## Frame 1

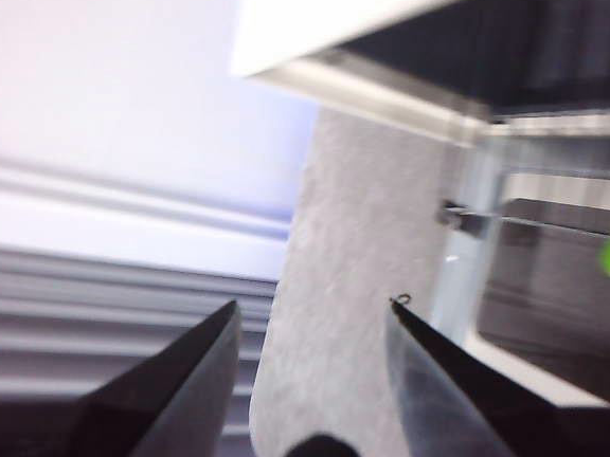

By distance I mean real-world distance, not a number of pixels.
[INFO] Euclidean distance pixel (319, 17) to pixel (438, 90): 12.9 centimetres
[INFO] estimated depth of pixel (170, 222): 115.3 centimetres
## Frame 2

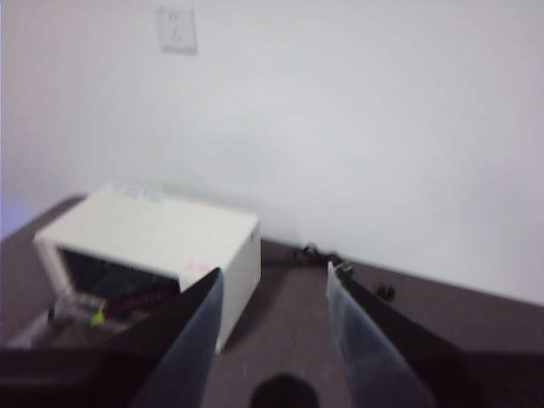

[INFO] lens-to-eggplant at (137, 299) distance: 68.4 centimetres
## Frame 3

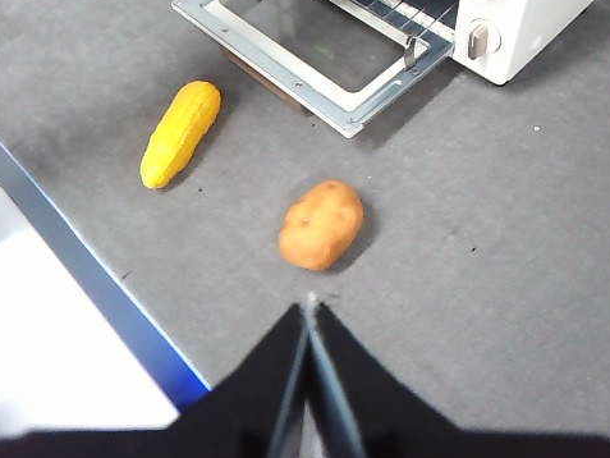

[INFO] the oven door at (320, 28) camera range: 68.2 centimetres
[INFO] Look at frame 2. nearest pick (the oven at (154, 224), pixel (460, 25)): Pixel (460, 25)
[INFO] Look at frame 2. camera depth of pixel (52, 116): 103.3 centimetres
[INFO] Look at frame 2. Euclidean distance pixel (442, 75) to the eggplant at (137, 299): 66.6 centimetres
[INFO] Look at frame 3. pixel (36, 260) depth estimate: 56.7 centimetres
